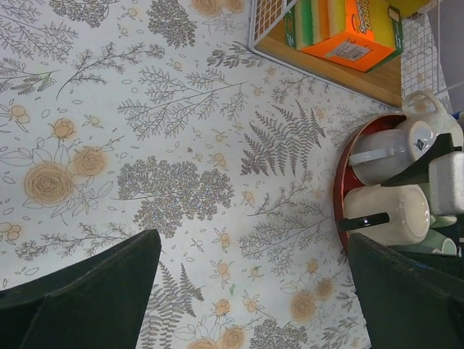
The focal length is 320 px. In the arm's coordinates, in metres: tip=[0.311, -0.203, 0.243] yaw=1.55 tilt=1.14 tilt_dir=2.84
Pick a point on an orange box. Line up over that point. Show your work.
Orange box: pixel (366, 41)
Spot straight below the gripper: (145, 249)
Offset right in the image ≈ 0.247 m
Offset up in the image ≈ 0.277 m
Image right, in the arm's axes = (cos(yaw), sin(yaw)) = (cos(1.55), sin(1.55)) = (0.021, 1.000)
Image up, in the arm's axes = (-sin(yaw), cos(yaw)) = (-1.000, 0.021)
Move = offset right × image right + offset up × image up = 0.247 × (0.021, 1.000) + 0.277 × (-1.000, 0.021) = (-0.272, 0.253) m
New position = tip + move = (0.311, -0.203) + (-0.272, 0.253) = (0.039, 0.050) m
Distance to move = √((-0.272)² + 0.253²) = 0.371 m
Already lined up (within 0.02 m)? 0.371 ≥ 0.02, so no
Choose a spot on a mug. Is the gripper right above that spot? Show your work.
Mug: pixel (383, 153)
Spot straight below the gripper: (145, 249)
Offset right in the image ≈ 0.289 m
Offset up in the image ≈ 0.133 m
Image right, in the arm's axes = (cos(yaw), sin(yaw)) = (cos(1.55), sin(1.55)) = (0.021, 1.000)
Image up, in the arm's axes = (-sin(yaw), cos(yaw)) = (-1.000, 0.021)
Move = offset right × image right + offset up × image up = 0.289 × (0.021, 1.000) + 0.133 × (-1.000, 0.021) = (-0.127, 0.292) m
New position = tip + move = (0.311, -0.203) + (-0.127, 0.292) = (0.184, 0.089) m
Distance to move = √((-0.127)² + 0.292²) = 0.318 m
Lined up (within 0.02 m)? 0.318 ≥ 0.02, so no
